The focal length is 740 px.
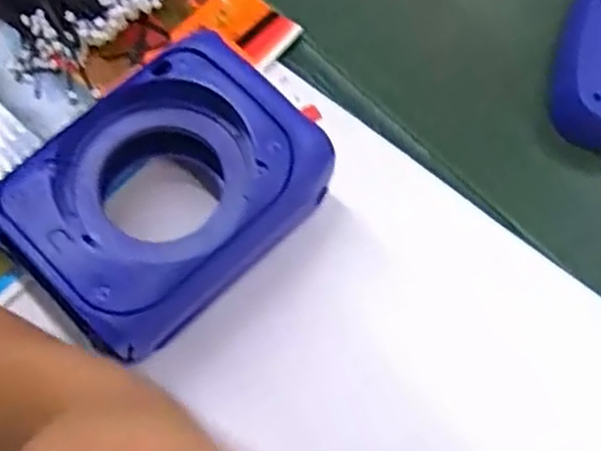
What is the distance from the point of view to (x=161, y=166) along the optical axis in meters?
0.63

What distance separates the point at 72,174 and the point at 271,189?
14.9 centimetres

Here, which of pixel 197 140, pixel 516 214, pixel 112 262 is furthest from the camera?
pixel 516 214

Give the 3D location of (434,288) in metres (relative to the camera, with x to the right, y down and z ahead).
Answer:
(0.120, 0.057, 0.653)

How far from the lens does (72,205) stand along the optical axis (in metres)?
0.55

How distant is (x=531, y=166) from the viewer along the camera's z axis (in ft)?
2.30

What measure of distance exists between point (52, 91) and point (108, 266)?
23.3 cm

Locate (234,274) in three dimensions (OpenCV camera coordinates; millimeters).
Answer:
(-49, 37, 549)

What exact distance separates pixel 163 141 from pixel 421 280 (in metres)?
0.25

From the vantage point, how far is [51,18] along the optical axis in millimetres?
668

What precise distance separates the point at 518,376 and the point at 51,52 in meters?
0.49

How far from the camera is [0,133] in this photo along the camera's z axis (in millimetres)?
629

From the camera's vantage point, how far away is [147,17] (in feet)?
2.27

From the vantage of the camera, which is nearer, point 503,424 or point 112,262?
point 112,262

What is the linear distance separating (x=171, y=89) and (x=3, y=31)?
211mm

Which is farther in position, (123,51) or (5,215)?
(123,51)

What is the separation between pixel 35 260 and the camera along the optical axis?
0.51m

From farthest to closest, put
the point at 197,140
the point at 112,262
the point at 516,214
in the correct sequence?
the point at 516,214, the point at 197,140, the point at 112,262

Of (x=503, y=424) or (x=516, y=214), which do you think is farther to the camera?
(x=516, y=214)

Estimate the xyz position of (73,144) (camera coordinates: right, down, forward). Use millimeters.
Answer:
(-167, -60, 556)

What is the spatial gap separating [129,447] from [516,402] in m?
0.47

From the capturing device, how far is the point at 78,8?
670 mm

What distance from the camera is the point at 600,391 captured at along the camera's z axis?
586 mm
